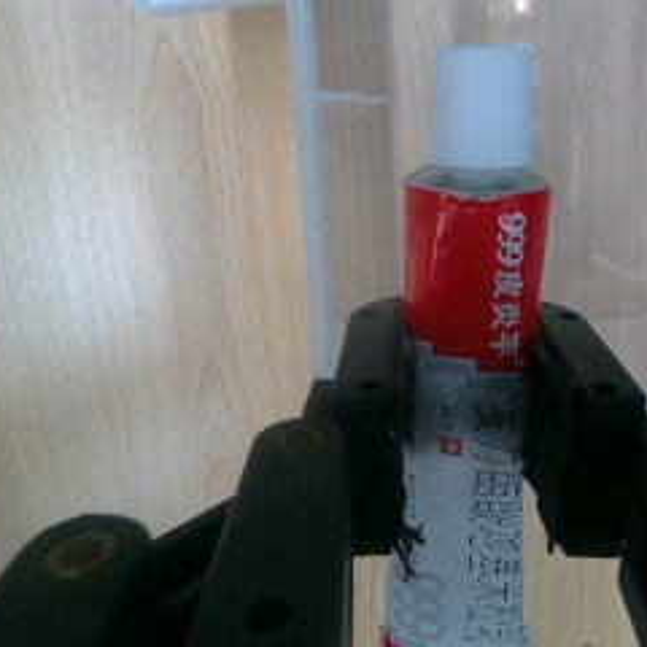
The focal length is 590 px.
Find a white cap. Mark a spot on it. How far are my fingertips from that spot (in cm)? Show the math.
Where the fingertips would meet: at (449, 357), depth ≈ 11.2 cm
White cap: at (481, 106), depth ≈ 8.4 cm
Ahead = object depth - fingertip depth = 8.4 - 11.2 = -2.8 cm
Right of the fingertips ≈ 0.2 cm
Down from the fingertips ≈ -3.7 cm
Straight-line distance = sqrt(ahead^2 + right^2 + down^2) = sqrt((-2.8)^2 + 0.2^2 + (-3.7)^2) = 4.6 cm
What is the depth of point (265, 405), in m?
0.263
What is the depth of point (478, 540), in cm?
9.2
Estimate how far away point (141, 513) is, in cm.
26.6
